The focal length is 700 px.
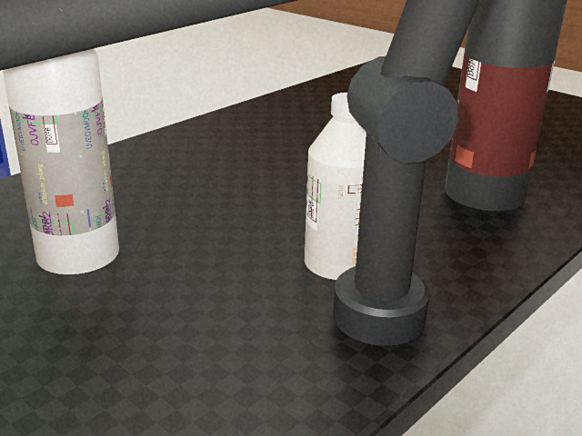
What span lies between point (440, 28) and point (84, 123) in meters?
0.29

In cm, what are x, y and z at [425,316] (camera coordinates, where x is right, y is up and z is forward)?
(10.5, -7.7, 55.1)

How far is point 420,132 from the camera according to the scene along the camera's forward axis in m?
0.46

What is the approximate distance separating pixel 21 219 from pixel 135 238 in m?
0.13

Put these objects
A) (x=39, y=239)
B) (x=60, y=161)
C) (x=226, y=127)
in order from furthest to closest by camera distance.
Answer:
(x=226, y=127), (x=39, y=239), (x=60, y=161)

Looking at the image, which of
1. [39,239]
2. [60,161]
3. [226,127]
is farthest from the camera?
[226,127]

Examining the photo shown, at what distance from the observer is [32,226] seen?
615 mm

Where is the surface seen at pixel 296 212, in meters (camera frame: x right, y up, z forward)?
(0.006, 0.006, 0.737)

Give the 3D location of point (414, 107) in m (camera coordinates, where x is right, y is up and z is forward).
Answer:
(0.080, 0.071, 0.454)

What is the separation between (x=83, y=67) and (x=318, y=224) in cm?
23.3

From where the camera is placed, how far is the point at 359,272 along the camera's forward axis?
0.54m

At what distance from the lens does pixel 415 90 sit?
1.472ft

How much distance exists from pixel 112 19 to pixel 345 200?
0.26 metres

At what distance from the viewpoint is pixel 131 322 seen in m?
0.56

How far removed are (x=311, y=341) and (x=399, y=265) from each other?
3.62 inches

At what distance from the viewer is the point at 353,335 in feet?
1.79

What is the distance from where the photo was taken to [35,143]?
0.56 metres

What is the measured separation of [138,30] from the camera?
0.40 meters

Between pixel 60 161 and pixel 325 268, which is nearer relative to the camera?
pixel 60 161

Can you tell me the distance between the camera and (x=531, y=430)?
130.3 cm

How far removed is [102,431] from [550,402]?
112.5 centimetres

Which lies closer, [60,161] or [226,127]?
[60,161]
